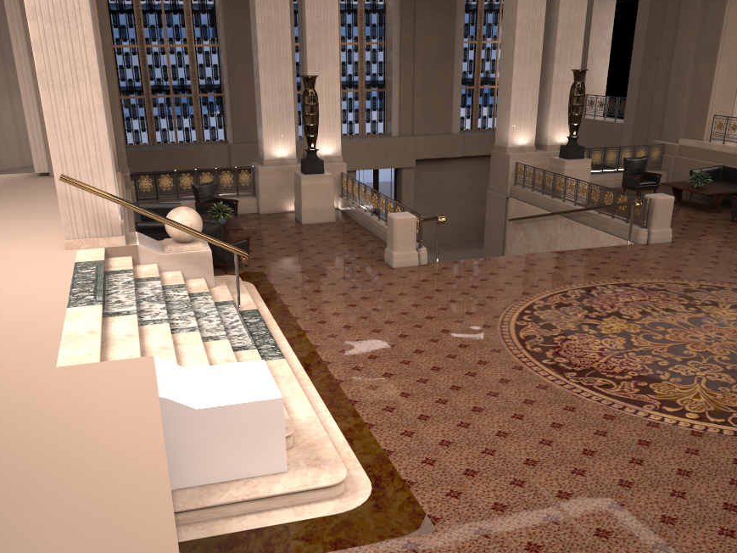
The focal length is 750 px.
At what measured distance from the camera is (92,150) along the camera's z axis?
30.9ft

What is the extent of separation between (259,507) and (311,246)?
332 inches

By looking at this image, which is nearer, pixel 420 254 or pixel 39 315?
pixel 39 315

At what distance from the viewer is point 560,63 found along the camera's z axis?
1805cm

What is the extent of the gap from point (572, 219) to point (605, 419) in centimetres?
918

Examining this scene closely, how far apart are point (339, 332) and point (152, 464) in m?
5.09

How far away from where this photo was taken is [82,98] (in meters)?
9.25

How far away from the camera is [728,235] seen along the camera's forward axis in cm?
1427

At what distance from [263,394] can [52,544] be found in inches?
90.0

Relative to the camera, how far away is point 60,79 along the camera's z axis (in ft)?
30.0

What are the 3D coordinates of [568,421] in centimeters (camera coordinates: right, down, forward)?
(191, 138, 704)

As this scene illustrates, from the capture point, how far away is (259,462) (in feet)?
19.1

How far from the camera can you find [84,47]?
9.12m

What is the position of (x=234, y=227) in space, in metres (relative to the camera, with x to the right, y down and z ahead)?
(-2.33, -0.83, 13.21)

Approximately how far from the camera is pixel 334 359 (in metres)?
8.58

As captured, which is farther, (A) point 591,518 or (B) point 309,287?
(B) point 309,287

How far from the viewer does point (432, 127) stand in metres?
24.6

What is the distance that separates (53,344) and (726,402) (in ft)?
21.1

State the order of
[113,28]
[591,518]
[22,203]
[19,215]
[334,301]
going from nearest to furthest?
[591,518] < [334,301] < [19,215] < [22,203] < [113,28]

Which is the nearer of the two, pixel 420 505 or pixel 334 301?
pixel 420 505

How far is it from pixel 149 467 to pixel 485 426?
354cm

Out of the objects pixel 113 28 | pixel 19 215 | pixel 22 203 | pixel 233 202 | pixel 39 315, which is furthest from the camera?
pixel 113 28

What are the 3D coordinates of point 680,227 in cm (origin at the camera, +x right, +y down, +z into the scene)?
(607, -92, 1491)
